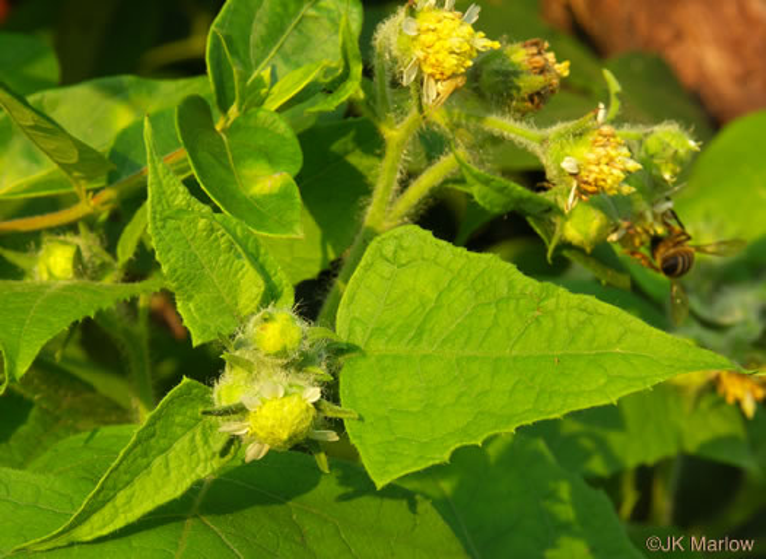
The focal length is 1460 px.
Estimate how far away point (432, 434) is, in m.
0.16
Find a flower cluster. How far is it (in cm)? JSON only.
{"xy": [273, 386], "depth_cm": 15.9}
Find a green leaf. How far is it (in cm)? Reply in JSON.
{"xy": [232, 511], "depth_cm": 17.5}
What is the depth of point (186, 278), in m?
0.17
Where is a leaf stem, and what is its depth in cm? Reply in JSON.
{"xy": [374, 210], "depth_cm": 19.8}
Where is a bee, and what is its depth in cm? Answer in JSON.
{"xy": [679, 259], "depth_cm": 21.8}
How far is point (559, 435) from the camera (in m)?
0.26
